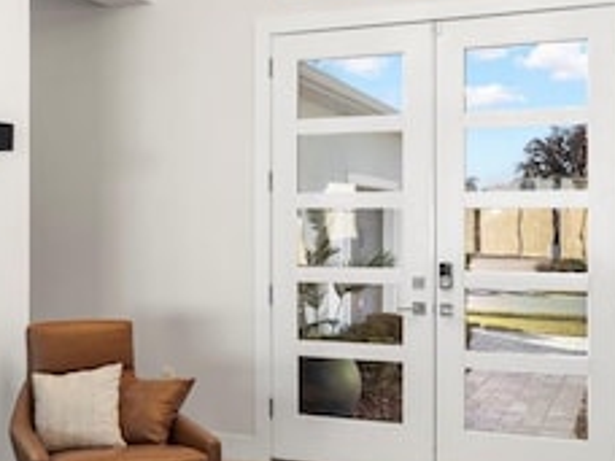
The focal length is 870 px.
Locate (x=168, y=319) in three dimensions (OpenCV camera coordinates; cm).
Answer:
(-84, 54, 520)

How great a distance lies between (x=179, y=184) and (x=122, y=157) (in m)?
0.42

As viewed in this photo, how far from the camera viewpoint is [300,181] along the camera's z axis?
4.98 meters

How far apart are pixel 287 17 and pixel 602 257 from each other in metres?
2.15

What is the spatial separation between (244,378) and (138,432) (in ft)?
4.59

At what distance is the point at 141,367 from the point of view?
5251 mm

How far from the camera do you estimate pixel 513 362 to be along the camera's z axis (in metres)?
4.56

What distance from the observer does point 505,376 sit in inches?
180

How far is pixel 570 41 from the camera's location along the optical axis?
4.48 m

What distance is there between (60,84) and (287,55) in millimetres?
1528

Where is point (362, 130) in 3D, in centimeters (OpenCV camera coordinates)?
(30, -55, 484)

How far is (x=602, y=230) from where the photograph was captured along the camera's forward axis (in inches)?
174

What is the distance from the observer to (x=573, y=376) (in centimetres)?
447

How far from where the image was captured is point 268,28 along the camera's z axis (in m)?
5.00

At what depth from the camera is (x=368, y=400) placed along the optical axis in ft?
16.0

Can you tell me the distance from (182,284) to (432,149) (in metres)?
1.67

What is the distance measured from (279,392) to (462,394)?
3.45 ft

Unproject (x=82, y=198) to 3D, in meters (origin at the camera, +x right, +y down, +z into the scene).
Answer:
(-1.42, -0.20, 5.39)
